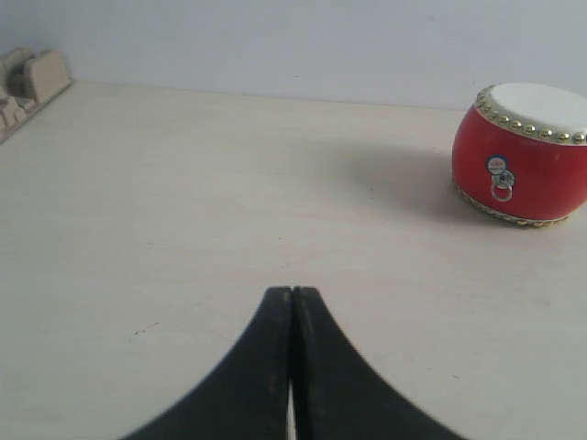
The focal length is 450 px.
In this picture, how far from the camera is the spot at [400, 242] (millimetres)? The depth is 419 millimetres.
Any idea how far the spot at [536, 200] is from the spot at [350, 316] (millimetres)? My estimate is 213 millimetres.
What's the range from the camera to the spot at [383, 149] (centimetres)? Depth: 56.5 centimetres.
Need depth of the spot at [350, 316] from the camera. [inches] Somewhere near 13.6 inches.
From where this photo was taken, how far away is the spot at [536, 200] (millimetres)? Approximately 418 millimetres.
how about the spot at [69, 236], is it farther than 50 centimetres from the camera No.
